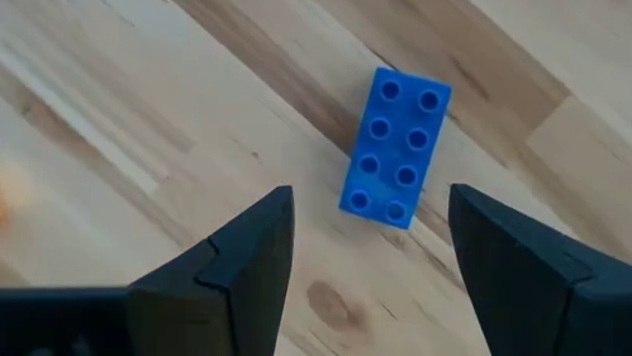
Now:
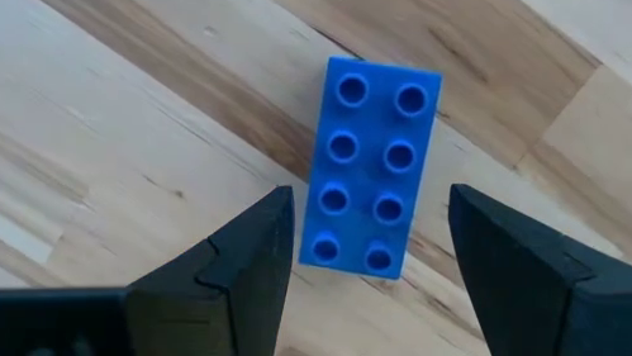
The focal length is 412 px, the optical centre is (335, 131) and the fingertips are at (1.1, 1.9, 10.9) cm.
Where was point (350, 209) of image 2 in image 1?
[379, 172]
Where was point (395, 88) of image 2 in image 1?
[419, 91]
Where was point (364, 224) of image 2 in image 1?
[388, 185]
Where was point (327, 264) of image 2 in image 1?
[359, 211]
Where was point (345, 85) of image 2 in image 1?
[385, 86]
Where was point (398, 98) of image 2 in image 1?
[420, 98]
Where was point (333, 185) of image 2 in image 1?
[370, 154]
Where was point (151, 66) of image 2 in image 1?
[251, 62]
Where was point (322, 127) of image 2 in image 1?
[367, 113]
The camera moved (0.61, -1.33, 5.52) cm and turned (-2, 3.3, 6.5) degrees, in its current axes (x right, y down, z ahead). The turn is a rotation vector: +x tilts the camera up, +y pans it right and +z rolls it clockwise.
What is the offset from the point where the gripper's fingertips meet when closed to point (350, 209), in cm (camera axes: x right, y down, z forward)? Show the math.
In image 1: (379, 172)
Lens distortion: small
Corrected for the turn = (379, 172) rotated by (2, -3.3, -6.5) degrees = (359, 154)
Shift in y = 154 − 209 = -55 px
Pixels from centre = 154 − 131 = 23 px
Depth = (focal length × move down − pixels from centre × move ahead) / shift = (412 × (-1.33) − 23 × 5.52) / (-55) = (-547.96 − 126.96) / (-55) = -674.92 / (-55) = 12.3 cm
Right of the camera = (x − centre x) × depth / focal length = (350 − 335) × 12.3 / 412 = 0.4 cm
Down from the camera = (y − centre y) × depth / focal length = (209 − 131) × 12.3 / 412 = 2.3 cm
Offset = (right, down, depth) − fingertips = (0.4, 2.3, 12.3) − (1.1, 1.9, 10.9) = (-0.7, 0.4, 1.4) cm
Between the fingers? maybe
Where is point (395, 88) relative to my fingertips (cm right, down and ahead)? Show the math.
In image 1: (419, 91)
Lens distortion: small
Corrected for the turn = (419, 91) rotated by (2, -3.3, -6.5) degrees = (389, 69)
Shift in y = 69 − 88 = -19 px
Pixels from centre = 69 − 131 = -62 px
Depth = (focal length × move down − pixels from centre × move ahead) / shift = (412 × (-1.33) − (-62) × 5.52) / (-19) = (-547.96 − (-342.24)) / (-19) = -205.72 / (-19) = 10.8 cm
Right of the camera = (x − centre x) × depth / focal length = (395 − 335) × 10.8 / 412 = 1.6 cm
Down from the camera = (y − centre y) × depth / focal length = (88 − 131) × 10.8 / 412 = -1.1 cm
Offset = (right, down, depth) − fingertips = (1.6, -1.1, 10.8) − (1.1, 1.9, 10.9) = (0.5, -3.0, -0.1) cm
Between the fingers? no
